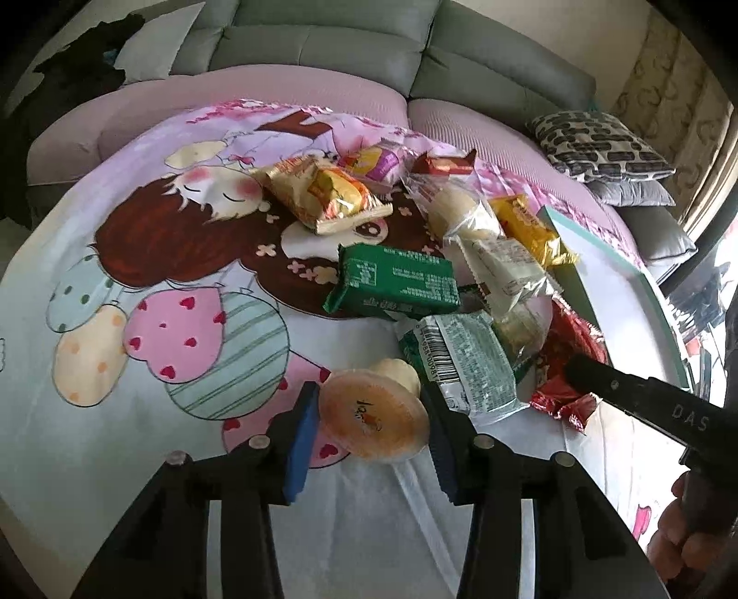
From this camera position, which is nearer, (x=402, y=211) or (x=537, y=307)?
(x=537, y=307)

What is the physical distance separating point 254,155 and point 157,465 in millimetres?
262

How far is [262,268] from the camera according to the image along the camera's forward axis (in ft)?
0.55

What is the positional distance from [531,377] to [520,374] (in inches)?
0.56

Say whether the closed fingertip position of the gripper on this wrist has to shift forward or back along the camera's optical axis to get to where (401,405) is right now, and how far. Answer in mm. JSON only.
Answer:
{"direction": "back", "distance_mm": 33}

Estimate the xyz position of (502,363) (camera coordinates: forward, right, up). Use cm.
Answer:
(13.6, 7.1, -2.4)

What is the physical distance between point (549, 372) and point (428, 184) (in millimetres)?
172

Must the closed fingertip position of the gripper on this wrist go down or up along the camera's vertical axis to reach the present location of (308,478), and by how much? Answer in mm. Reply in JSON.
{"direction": "down", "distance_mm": 37}

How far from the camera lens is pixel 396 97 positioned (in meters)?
0.66

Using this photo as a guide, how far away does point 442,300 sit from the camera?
0.15m

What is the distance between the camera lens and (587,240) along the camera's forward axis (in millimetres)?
306

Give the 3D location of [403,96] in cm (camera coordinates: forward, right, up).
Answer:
(76.7, 12.6, 77.3)

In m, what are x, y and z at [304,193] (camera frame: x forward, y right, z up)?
(0.183, -0.045, 0.087)

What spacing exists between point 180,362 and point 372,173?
0.20 meters

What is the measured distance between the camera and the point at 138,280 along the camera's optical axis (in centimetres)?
13.1

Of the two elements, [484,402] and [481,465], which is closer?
[481,465]

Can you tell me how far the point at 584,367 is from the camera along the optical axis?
0.433 feet

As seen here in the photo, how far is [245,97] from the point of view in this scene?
387 mm

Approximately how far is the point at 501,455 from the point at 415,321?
102mm

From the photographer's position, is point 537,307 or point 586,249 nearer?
point 537,307

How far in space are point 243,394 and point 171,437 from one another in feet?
0.14

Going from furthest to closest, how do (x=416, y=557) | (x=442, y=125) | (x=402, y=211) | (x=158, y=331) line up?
(x=442, y=125) → (x=402, y=211) → (x=158, y=331) → (x=416, y=557)

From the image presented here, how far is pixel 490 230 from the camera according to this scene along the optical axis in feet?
0.67

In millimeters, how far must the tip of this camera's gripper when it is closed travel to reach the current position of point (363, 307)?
49

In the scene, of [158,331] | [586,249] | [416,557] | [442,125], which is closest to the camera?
[416,557]

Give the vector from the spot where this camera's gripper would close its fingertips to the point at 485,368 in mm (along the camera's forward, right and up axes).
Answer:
(4, 60, 9)

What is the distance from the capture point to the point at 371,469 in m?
0.12
